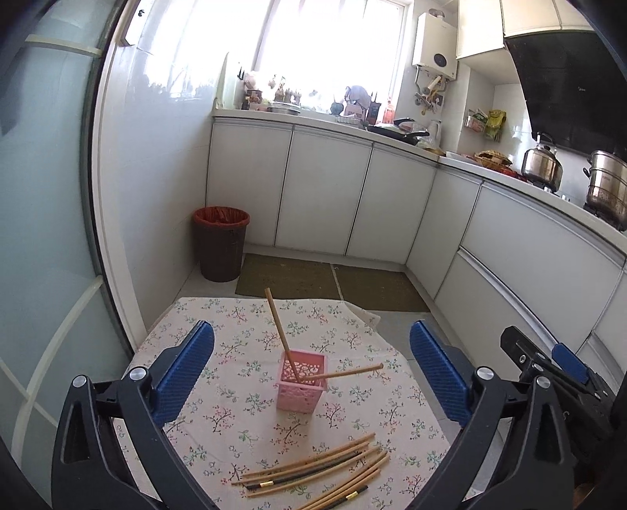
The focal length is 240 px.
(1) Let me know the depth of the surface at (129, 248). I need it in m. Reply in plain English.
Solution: Seen from the camera, the surface at (129, 248) lies at a depth of 0.524 m.
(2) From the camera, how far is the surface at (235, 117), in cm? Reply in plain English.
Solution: From the lens, the surface at (235, 117) is about 96.3 cm away.
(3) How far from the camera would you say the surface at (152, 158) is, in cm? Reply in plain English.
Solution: The distance from the camera to the surface at (152, 158) is 55.2 cm.
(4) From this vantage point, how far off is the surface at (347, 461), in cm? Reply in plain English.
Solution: Measured from the camera, the surface at (347, 461) is 28.5 cm away.
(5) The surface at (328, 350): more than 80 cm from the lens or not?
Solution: no
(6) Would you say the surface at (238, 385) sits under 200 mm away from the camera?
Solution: no
